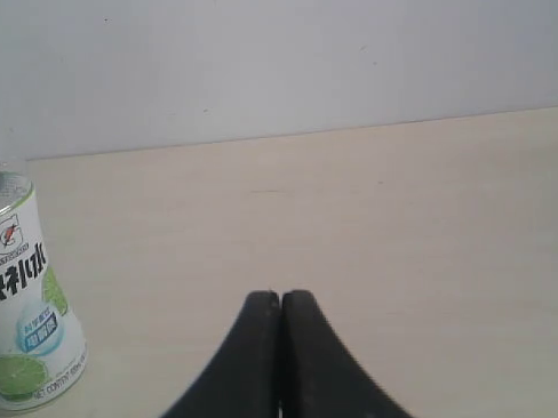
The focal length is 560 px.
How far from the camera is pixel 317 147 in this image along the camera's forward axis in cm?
68.1

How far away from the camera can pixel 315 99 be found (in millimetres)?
699

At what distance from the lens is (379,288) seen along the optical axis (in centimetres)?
44.9

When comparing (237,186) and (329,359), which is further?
(237,186)

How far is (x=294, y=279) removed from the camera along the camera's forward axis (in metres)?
0.47

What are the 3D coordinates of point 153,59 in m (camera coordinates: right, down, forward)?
(-0.149, -0.178, 0.664)

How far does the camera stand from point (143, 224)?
0.56 metres

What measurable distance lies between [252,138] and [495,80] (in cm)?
31.0

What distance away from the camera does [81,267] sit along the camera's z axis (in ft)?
1.68

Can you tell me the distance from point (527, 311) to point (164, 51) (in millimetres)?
476

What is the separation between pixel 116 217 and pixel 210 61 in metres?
0.22

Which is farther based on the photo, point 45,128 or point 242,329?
point 45,128

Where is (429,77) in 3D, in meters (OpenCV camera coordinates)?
(0.184, -0.162, 0.685)

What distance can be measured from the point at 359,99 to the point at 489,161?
0.18 meters

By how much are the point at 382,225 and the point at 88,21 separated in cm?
40.6

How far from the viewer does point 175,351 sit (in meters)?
0.41

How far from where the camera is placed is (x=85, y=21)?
637 millimetres

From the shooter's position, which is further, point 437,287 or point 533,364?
point 437,287

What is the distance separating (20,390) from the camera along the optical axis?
14.41 inches

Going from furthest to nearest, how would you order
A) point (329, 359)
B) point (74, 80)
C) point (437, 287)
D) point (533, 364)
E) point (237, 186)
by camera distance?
1. point (74, 80)
2. point (237, 186)
3. point (437, 287)
4. point (533, 364)
5. point (329, 359)

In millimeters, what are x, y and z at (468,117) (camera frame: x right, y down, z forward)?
(242, -118, 720)

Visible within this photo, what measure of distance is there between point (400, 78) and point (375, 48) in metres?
0.05

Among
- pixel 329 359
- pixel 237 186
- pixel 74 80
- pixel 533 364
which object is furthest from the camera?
pixel 74 80
